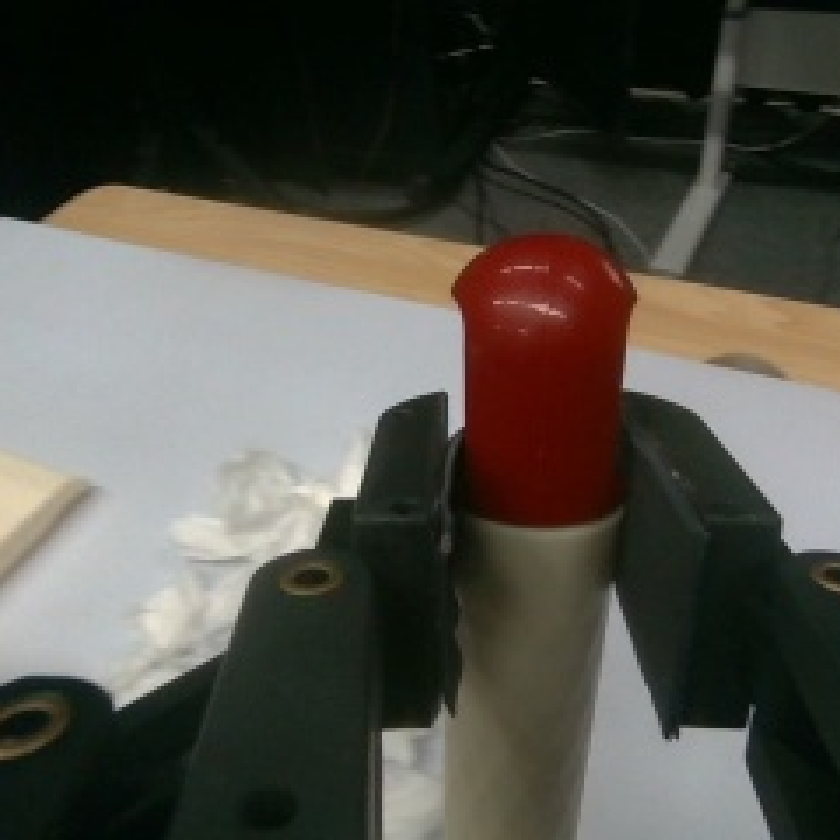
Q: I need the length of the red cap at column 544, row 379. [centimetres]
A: 3.3 centimetres or so.
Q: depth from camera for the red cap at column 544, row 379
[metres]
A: Maybe 0.083 metres.
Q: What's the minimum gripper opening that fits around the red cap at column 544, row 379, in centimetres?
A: It's about 1.7 centimetres across.
